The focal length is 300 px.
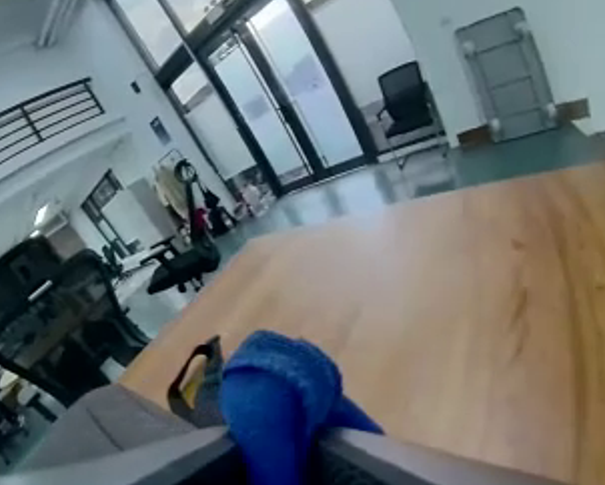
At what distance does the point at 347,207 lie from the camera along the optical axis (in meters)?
3.047

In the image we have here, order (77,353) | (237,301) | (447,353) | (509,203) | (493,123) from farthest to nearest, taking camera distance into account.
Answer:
(493,123), (77,353), (237,301), (509,203), (447,353)

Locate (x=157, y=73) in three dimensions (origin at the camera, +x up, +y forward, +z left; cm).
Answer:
(282.0, 434.0, 229.2)

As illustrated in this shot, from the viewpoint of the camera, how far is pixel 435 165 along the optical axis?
9.431 ft

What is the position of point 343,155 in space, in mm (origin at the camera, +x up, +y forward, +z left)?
(1152, 3974, -546)

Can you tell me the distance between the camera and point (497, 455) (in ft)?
0.532

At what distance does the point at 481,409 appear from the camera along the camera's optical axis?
0.649 feet

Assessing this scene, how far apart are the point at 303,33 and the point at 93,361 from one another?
3838 mm

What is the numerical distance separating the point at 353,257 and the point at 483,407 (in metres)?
0.317

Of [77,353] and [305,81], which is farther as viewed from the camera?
[305,81]

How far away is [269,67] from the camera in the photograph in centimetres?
370.2

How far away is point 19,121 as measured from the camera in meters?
3.441

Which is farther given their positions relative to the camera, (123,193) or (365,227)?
(123,193)

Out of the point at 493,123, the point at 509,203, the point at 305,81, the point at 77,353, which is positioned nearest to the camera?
the point at 509,203

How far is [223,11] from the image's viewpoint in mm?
3377

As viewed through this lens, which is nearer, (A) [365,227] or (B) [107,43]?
(A) [365,227]

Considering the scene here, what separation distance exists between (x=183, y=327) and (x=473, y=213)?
566mm

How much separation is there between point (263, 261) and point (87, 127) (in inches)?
208.35

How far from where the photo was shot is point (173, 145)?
4572 mm

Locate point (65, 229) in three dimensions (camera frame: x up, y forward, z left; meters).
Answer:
(0.344, 4.731, 4.428)

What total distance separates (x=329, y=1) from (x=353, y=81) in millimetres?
942

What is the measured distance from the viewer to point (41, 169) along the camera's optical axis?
3585 millimetres

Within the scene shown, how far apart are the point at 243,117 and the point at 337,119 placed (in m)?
1.448
